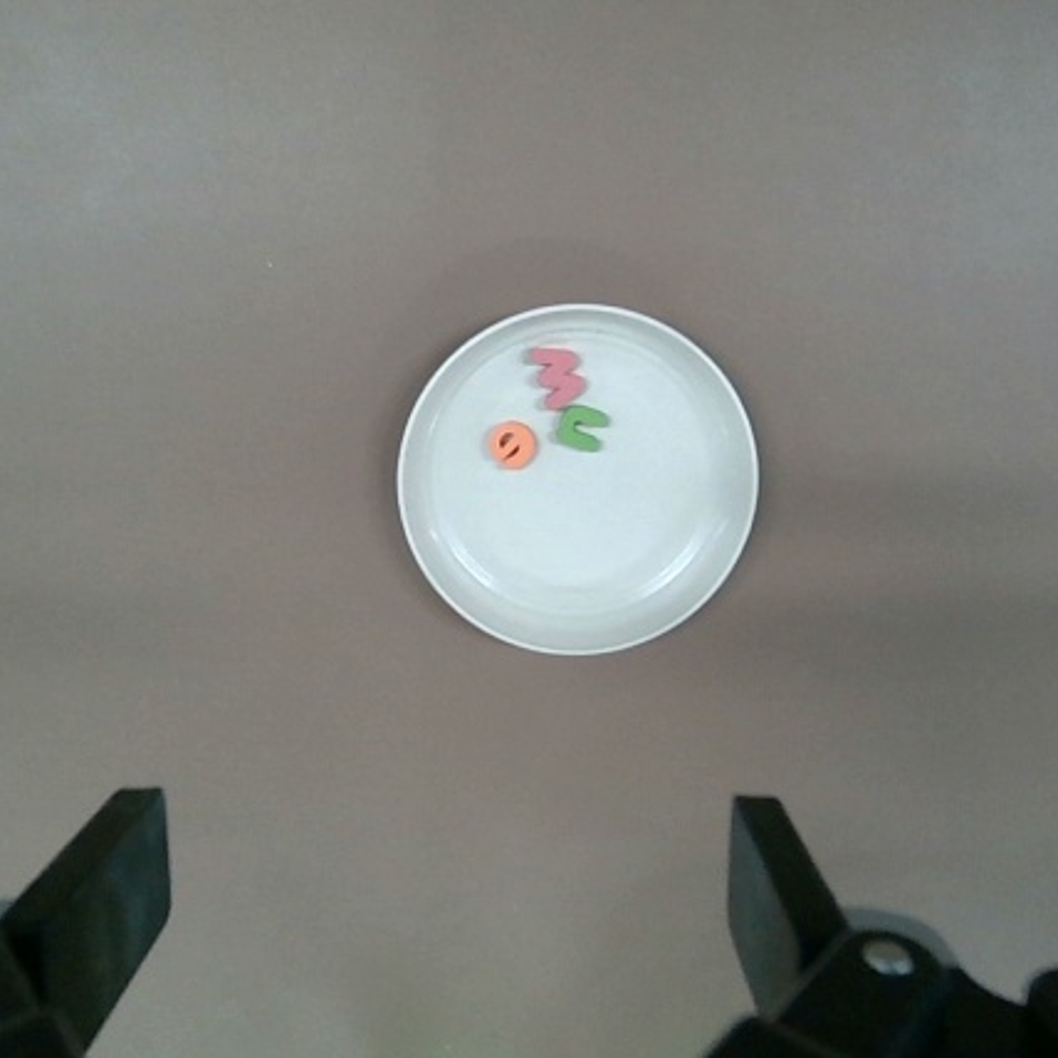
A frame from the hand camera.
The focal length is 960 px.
width of the pale round plate at pixel [577, 552] in scene: 20 cm.
camera depth of the pale round plate at pixel [577, 552]: 55 cm.
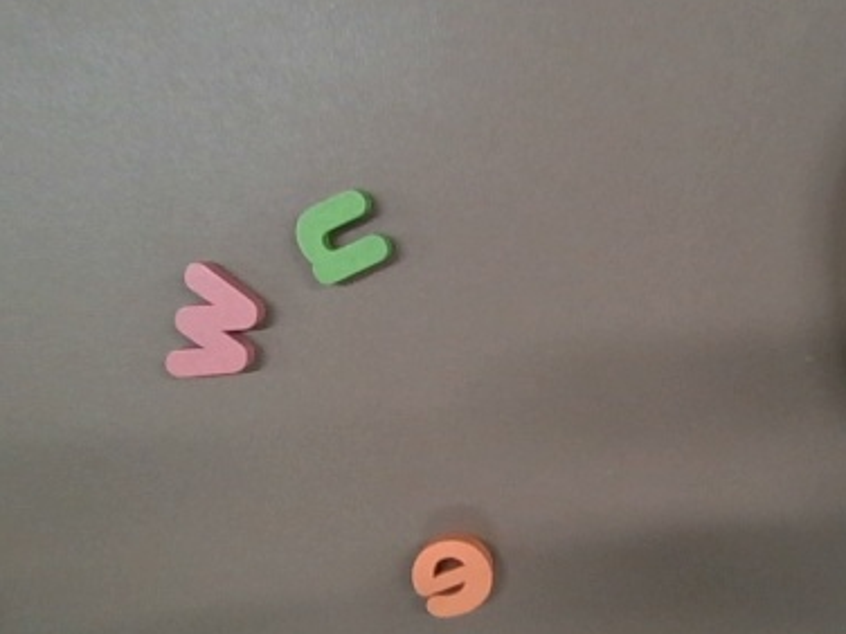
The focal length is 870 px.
width of the small orange letter in scene: 3 cm.
camera depth of the small orange letter: 28 cm.
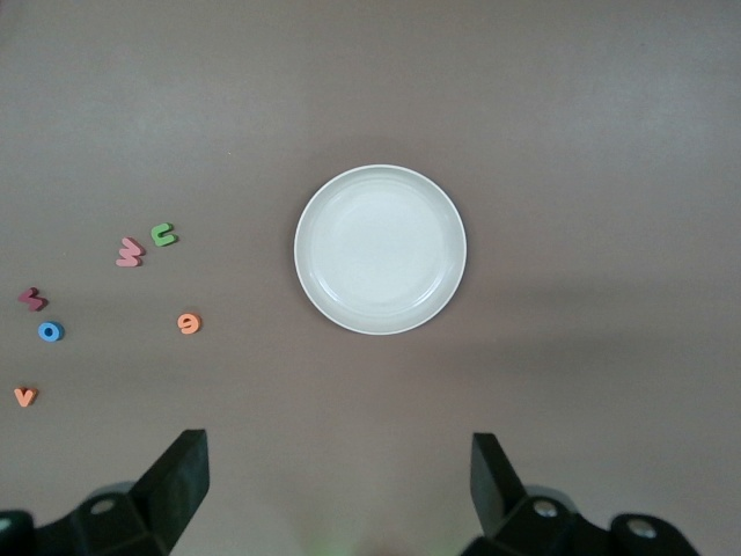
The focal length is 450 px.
camera depth of the pale round plate: 54 cm.
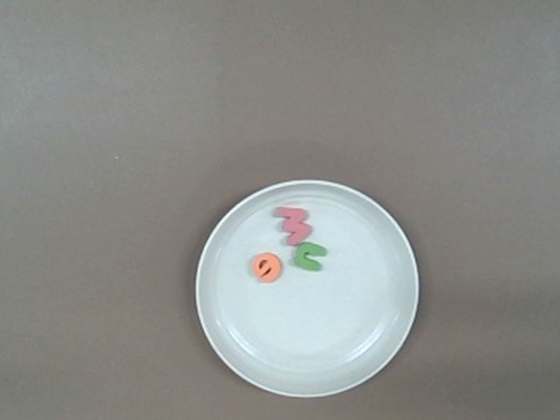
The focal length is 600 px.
camera depth of the pale round plate at pixel [311, 333]: 56 cm.
